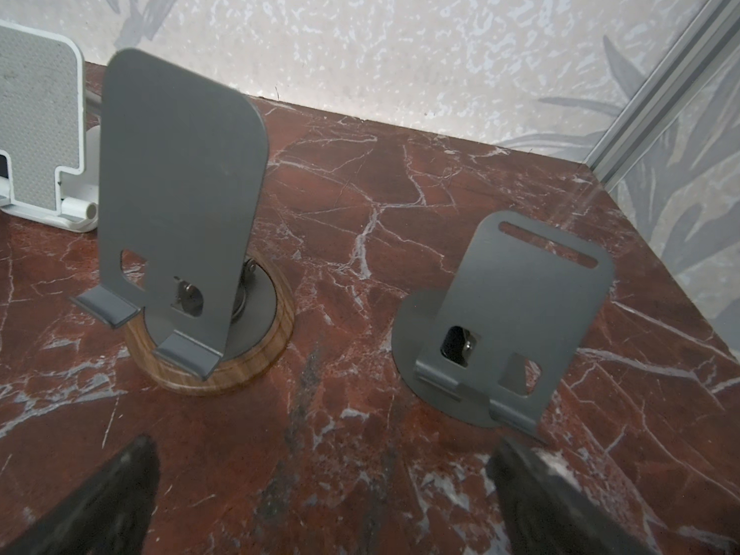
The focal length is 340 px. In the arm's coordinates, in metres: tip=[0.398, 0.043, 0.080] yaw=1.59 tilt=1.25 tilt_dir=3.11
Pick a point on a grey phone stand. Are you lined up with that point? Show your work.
Grey phone stand: at (510, 321)
Going straight down, the gripper lands at: (293, 509)
Gap right in the image ≈ 0.091 m
Gap up in the image ≈ 0.057 m
Image right, in the arm's axes = (cos(yaw), sin(yaw)) = (cos(1.59), sin(1.59)) = (-0.019, 1.000)
Image up, in the arm's axes = (-sin(yaw), cos(yaw)) = (-1.000, -0.019)
Move = gap right × image right + gap up × image up = 0.091 × (-0.019, 1.000) + 0.057 × (-1.000, -0.019) = (-0.059, 0.090) m
Target = tip + move = (0.398, 0.043) + (-0.059, 0.090) = (0.339, 0.133) m
Length of the move = √((-0.059)² + 0.090²) = 0.108 m
Lined up (within 0.02 m)? 0.108 ≥ 0.02, so no
